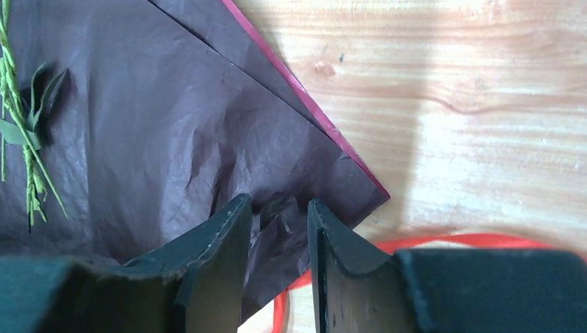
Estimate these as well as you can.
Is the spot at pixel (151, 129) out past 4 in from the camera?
Yes
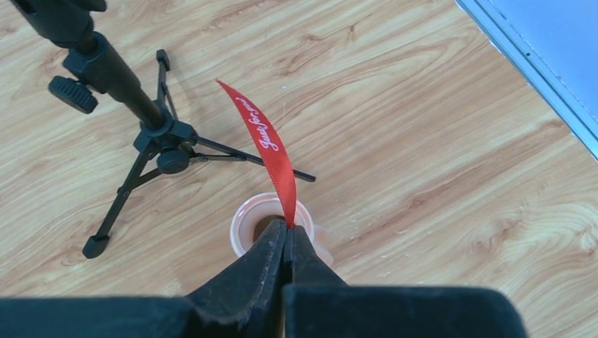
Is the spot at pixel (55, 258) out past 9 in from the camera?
Yes
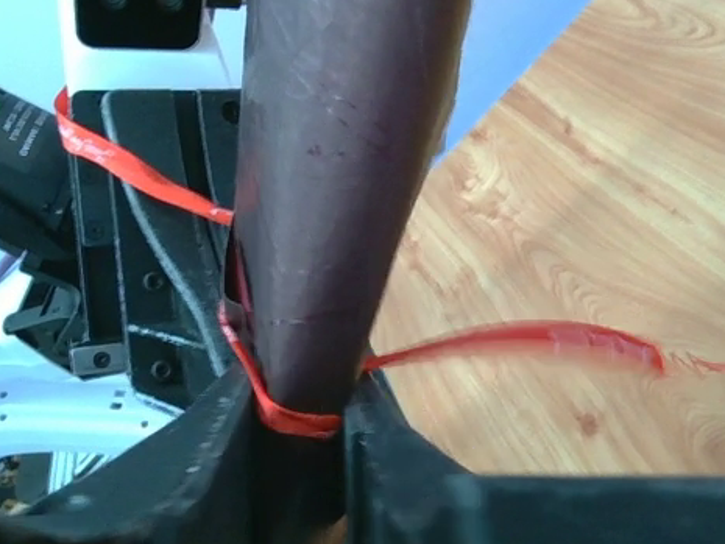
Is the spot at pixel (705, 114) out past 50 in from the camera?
No
